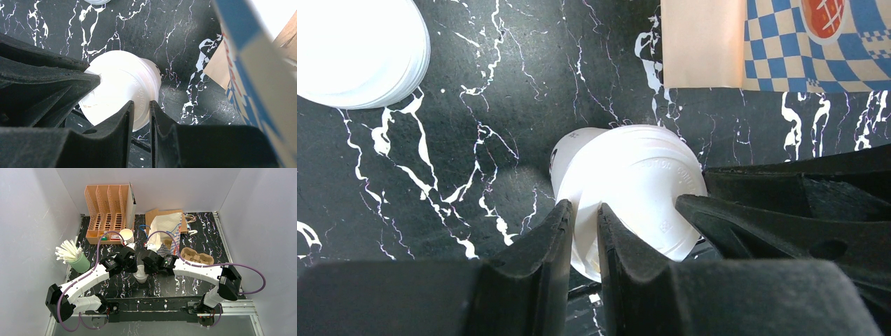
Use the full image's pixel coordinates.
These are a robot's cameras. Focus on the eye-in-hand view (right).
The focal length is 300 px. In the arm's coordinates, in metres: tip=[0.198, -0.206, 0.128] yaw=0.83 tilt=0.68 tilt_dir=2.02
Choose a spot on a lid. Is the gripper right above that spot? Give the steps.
Lid: at (640, 182)
Going straight down, the gripper lands at: (583, 207)
Error right in the image ≈ 0.028 m
Error up in the image ≈ 0.011 m
Image right, in the arm's axes = (cos(yaw), sin(yaw)) = (cos(0.83), sin(0.83)) = (0.675, 0.738)
Image up, in the arm's axes = (-sin(yaw), cos(yaw)) = (-0.738, 0.675)
Move = error right × image right + error up × image up = 0.028 × (0.675, 0.738) + 0.011 × (-0.738, 0.675) = (0.011, 0.028) m
Target = tip + move = (0.198, -0.206) + (0.011, 0.028) = (0.209, -0.178) m
Distance to move = √(0.011² + 0.028²) = 0.030 m
Lined up (within 0.02 m)? 0.030 ≥ 0.02, so no
